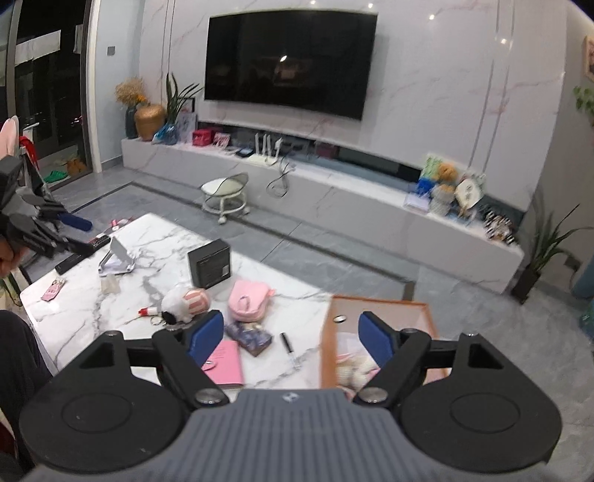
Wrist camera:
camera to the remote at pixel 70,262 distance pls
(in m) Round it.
approximately 0.7 m
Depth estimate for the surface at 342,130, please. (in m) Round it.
approximately 1.6 m
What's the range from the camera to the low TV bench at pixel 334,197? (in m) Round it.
approximately 1.6 m
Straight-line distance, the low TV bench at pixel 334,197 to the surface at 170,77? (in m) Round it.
approximately 1.7 m
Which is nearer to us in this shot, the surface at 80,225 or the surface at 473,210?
the surface at 80,225
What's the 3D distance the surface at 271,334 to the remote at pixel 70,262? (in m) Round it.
approximately 0.7 m
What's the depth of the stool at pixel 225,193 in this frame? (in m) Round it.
approximately 1.6 m
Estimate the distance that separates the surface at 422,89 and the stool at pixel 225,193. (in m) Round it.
approximately 1.3 m
